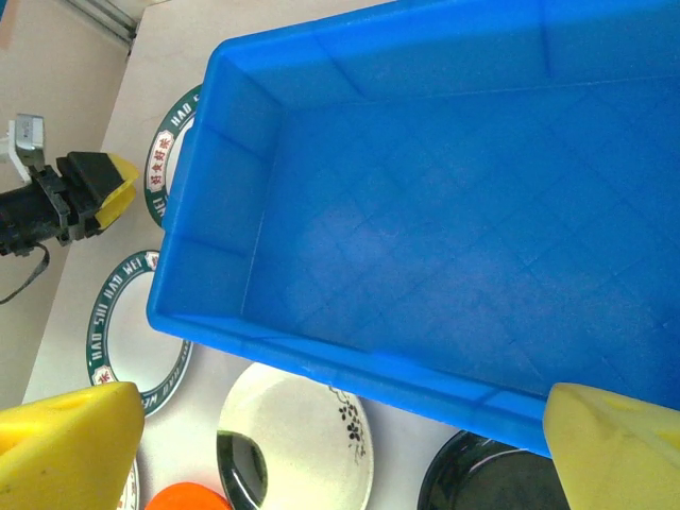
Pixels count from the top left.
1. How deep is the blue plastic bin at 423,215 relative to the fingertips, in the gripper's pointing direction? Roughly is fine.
24 centimeters.
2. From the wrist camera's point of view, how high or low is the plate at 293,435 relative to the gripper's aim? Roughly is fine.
Down by 22 centimeters.
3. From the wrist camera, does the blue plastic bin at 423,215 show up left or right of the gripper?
Right.
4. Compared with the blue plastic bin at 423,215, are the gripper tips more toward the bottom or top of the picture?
Bottom.
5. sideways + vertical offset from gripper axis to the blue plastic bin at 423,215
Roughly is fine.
Right by 6 centimeters and down by 5 centimeters.
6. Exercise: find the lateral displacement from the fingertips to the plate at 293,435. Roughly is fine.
Left by 4 centimeters.
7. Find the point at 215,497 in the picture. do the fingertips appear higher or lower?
Higher.
